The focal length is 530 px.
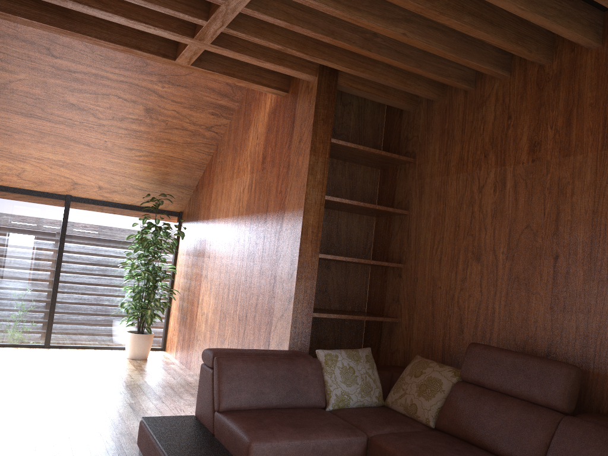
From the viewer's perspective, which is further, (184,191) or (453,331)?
(184,191)

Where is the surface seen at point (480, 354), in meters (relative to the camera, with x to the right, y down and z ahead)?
(0.86, 0.64, 2.72)

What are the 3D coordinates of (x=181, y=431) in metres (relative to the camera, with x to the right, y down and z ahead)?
(-0.65, 0.99, 2.60)

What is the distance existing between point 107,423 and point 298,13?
261 cm

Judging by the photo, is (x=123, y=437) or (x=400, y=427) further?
(x=123, y=437)

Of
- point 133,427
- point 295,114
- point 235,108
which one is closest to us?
point 133,427

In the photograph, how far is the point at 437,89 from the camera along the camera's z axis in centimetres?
355

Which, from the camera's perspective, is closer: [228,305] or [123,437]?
[123,437]

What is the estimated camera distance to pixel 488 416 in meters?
2.47

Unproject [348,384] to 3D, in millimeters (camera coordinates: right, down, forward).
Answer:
(199, 859, 2947)

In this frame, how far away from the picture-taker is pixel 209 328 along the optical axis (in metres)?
4.61

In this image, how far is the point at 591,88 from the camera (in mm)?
2609

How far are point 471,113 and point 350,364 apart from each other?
68.0 inches

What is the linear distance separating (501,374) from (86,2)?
9.30 ft

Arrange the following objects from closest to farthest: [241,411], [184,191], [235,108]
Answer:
1. [241,411]
2. [235,108]
3. [184,191]

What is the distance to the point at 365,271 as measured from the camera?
13.3 ft

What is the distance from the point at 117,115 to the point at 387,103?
240 centimetres

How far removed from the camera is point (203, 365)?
2896 mm

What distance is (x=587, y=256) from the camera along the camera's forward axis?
251 centimetres

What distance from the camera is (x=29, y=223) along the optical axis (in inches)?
207

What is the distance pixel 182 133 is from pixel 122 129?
0.53 m

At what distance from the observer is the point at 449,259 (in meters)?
3.32

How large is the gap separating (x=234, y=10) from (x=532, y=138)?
1.72 meters
